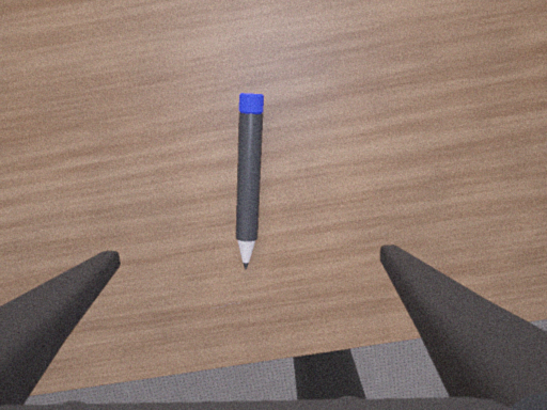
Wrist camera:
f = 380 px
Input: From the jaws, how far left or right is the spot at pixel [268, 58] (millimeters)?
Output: Right 5mm.
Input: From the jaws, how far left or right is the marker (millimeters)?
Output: Left 7mm.
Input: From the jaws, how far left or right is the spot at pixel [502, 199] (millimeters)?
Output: Right 154mm.
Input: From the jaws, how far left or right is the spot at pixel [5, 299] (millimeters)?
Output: Left 172mm.
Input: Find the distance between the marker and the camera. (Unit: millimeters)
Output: 223mm.
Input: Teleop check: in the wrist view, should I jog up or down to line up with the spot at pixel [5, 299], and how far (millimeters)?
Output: Down 90mm.
